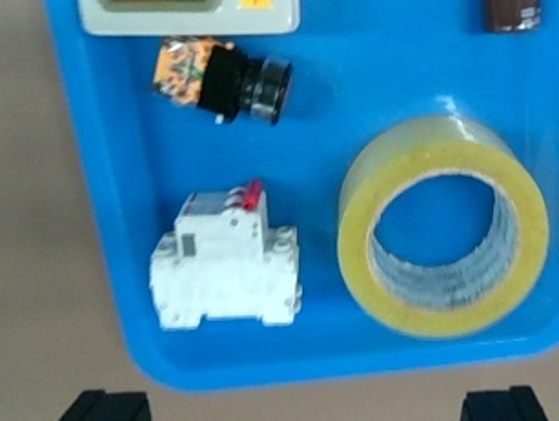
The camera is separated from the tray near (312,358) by 0.420 metres.
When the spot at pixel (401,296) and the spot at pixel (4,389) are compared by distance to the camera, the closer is the spot at pixel (401,296).
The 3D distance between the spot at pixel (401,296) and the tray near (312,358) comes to 0.070 metres.
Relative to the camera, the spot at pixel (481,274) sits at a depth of 0.391 metres.
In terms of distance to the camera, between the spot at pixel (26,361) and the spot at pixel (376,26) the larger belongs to the spot at pixel (26,361).
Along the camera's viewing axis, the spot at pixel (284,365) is 0.421 metres out.
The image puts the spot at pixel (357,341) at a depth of 0.422 metres.
